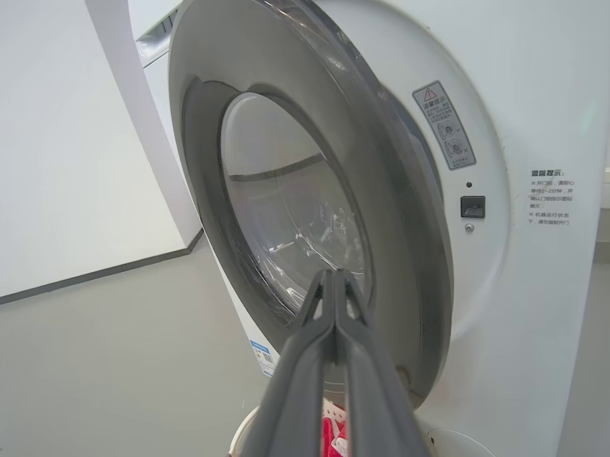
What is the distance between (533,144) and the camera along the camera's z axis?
22.4 cm

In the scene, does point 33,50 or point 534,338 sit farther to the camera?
point 33,50

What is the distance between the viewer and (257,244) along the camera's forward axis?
52.4cm

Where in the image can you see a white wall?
(13, 159)

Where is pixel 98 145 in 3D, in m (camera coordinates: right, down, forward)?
(-0.839, -0.337, 1.280)

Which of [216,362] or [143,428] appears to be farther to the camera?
[216,362]

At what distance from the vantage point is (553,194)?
23.0 cm

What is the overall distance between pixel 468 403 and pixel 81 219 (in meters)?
1.61

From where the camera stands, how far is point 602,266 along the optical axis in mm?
794

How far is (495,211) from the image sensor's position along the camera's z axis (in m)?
0.28

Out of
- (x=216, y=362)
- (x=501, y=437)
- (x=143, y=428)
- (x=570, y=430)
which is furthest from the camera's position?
(x=216, y=362)

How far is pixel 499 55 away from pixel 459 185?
113 mm

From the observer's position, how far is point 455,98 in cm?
25.8

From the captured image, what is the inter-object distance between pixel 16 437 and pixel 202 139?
990mm

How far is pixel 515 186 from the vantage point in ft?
0.80

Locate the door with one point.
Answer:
[387,209]

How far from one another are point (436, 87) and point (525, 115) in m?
0.08

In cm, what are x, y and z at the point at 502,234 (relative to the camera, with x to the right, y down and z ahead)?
(18.2, 0.5, 27.8)

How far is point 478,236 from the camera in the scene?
297mm
